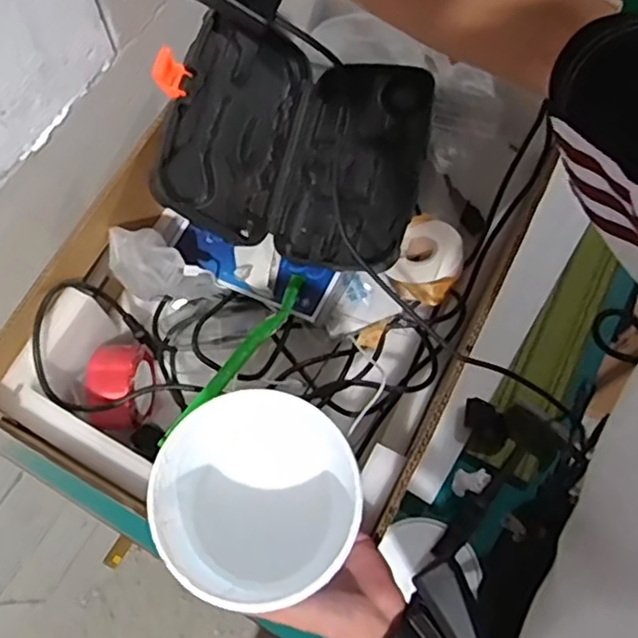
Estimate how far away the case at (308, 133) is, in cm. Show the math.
Opposite edges: (165, 119), (417, 197)
True size ≈ 28.2 cm
Size in the image = √((417 − 165)² + (197 − 119)²) = 264 px
Focal length ≈ 630 px
Distance = focal length × true size / size in the image = 630 × 28.2 / 264 = 67.3 cm
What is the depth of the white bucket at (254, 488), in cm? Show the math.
Opposite edges: (254, 388), (254, 615)
True size ≈ 15.3 cm
Size in the image = 615 − 388 = 227 px
Distance = focal length × true size / size in the image = 630 × 15.3 / 227 = 42.5 cm
